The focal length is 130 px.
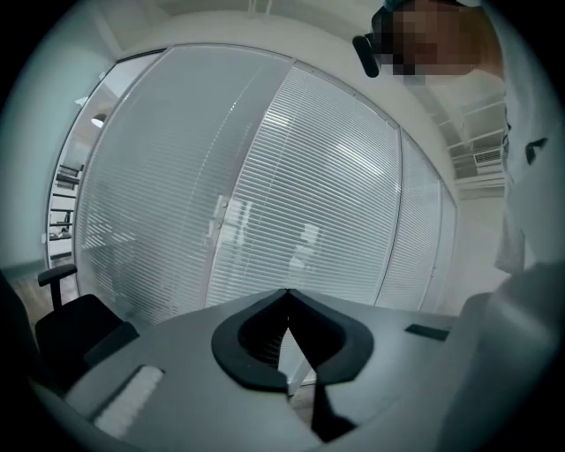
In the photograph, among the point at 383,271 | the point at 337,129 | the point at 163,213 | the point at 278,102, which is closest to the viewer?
the point at 163,213

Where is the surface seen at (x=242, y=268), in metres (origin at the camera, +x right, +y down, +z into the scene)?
(-0.194, 0.202, 0.580)

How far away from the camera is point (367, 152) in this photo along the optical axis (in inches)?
29.40

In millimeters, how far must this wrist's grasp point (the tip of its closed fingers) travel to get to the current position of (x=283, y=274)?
548

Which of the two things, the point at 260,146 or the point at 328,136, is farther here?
the point at 328,136

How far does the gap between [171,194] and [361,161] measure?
1.065 metres

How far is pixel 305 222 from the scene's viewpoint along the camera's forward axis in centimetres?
64.8

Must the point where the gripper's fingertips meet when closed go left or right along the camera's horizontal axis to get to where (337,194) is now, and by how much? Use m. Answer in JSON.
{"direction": "right", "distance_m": 0.282}

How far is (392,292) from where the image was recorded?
0.818 m

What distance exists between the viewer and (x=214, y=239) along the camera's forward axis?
1.797 feet

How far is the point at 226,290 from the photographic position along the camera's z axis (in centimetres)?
56.3

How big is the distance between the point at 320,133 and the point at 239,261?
2.672 feet

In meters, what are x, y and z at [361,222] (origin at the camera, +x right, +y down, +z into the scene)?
(0.458, -0.012, 0.727)

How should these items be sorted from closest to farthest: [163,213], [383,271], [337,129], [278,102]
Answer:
[163,213]
[278,102]
[337,129]
[383,271]

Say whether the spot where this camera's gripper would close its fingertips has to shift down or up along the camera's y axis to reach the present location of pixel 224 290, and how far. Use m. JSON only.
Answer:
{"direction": "down", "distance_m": 0.254}

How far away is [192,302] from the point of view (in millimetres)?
516

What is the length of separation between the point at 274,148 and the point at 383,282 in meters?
1.111

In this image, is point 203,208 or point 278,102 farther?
point 278,102

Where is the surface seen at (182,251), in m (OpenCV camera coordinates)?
(-0.463, 0.119, 0.511)

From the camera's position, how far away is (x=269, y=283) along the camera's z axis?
610 millimetres

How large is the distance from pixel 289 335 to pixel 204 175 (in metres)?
0.927

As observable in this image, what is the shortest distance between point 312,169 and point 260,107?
1.499 ft

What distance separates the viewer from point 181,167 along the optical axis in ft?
1.646

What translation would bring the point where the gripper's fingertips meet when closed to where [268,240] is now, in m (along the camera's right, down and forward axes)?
(-0.080, 0.019, 0.498)

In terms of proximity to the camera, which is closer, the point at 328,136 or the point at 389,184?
the point at 328,136

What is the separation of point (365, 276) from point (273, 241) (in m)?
0.633

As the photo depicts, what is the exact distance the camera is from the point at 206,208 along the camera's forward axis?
21.19 inches
